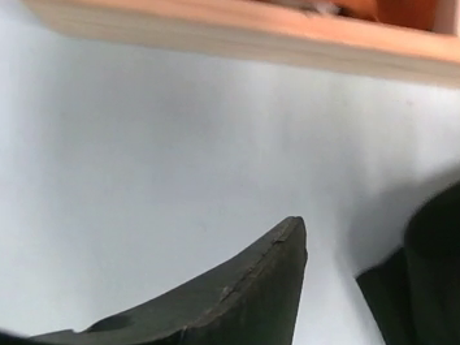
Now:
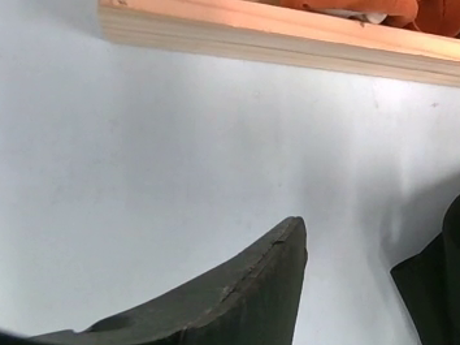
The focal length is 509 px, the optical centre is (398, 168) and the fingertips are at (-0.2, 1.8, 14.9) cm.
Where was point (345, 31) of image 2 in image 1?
[288, 23]
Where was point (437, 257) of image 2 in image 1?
[401, 265]
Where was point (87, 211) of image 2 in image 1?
[29, 207]
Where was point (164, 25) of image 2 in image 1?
[96, 13]
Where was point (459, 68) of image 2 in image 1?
[424, 63]
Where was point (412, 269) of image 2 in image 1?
[377, 278]
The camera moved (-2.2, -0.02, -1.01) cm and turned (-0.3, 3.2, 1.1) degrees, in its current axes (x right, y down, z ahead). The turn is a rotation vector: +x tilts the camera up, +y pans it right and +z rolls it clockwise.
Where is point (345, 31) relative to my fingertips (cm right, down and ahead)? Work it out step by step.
Match in image 1: (288, 23)
Lens distortion: small
Without the rotation = (288, 23) rotated by (0.3, -3.2, -1.1) degrees = (255, 21)
Shift in x = 255 - 345 = -90 px
Pixels from centre = 255 - 398 = -143 px
Depth = (focal length * move right - pixels from centre * move ahead) / shift = (509 * (-2.2) - (-143) * (-1.01)) / (-90) = (-1119.8 - 144.43) / (-90) = -1264.23 / (-90) = 14.0 cm
Right of the camera = (x - centre x) * depth / focal length = (345 - 398) * 14.0 / 509 = -1.5 cm
Down from the camera = (y - centre y) * depth / focal length = (31 - 168) * 14.0 / 509 = -3.8 cm
Offset = (right, down, depth) - fingertips = (-1.5, -3.8, 14.0) - (-0.2, 1.8, 14.9) = (-1.3, -5.6, -0.9) cm
Is that point where the fingertips would close? no
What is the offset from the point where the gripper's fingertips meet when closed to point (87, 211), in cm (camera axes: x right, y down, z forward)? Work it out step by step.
Match in image 1: (29, 207)
Lens distortion: small
Without the rotation = (29, 207) rotated by (0.3, -3.2, -1.1) degrees = (-15, 214)
Shift in x = -15 - 87 = -102 px
Pixels from centre = -15 - 398 = -413 px
Depth = (focal length * move right - pixels from centre * move ahead) / shift = (509 * (-2.2) - (-413) * (-1.01)) / (-102) = (-1119.8 - 417.13) / (-102) = -1536.93 / (-102) = 15.1 cm
Right of the camera = (x - centre x) * depth / focal length = (87 - 398) * 15.1 / 509 = -9.2 cm
Down from the camera = (y - centre y) * depth / focal length = (211 - 168) * 15.1 / 509 = 1.3 cm
Offset = (right, down, depth) - fingertips = (-9.2, 1.3, 15.1) - (-0.2, 1.8, 14.9) = (-9.0, -0.5, 0.2) cm
Is that point where the fingertips would close? no
